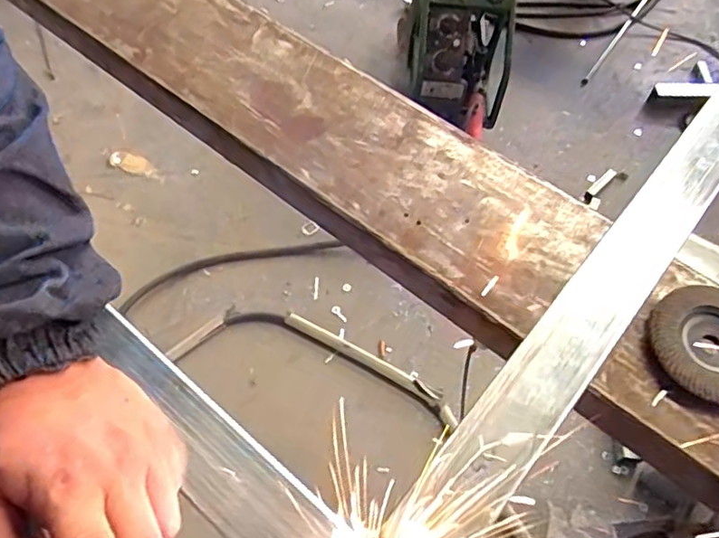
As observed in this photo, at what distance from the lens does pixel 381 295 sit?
1.288 meters

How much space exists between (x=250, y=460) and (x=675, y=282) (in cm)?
37.0

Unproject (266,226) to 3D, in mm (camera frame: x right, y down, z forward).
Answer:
(-212, -98, 1360)

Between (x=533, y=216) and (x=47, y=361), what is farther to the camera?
(x=533, y=216)

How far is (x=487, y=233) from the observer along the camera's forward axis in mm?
511

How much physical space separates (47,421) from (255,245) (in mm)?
1055

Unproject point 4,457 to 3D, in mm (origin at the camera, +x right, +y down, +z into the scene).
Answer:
(-172, 91, 294)

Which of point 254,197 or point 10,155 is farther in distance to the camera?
point 254,197

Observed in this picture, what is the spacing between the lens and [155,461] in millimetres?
328

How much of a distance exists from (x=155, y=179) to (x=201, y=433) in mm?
1073

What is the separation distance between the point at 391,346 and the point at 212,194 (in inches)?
21.01

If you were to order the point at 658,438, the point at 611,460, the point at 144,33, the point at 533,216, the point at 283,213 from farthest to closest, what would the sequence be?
1. the point at 283,213
2. the point at 611,460
3. the point at 144,33
4. the point at 533,216
5. the point at 658,438

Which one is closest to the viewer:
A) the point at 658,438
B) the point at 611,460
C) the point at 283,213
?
the point at 658,438

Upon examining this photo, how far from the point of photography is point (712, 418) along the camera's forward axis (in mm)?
435

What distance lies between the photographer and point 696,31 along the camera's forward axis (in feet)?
6.372

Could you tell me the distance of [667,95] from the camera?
1.698 metres

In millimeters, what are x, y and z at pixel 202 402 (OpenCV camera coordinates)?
(-99, 84, 379)

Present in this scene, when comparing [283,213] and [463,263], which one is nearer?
[463,263]

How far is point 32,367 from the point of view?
0.316 metres

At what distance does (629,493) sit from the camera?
1105 millimetres

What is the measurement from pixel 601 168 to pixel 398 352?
0.773 metres

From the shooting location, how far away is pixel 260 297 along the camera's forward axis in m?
1.261

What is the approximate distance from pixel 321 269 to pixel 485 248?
83.8 cm
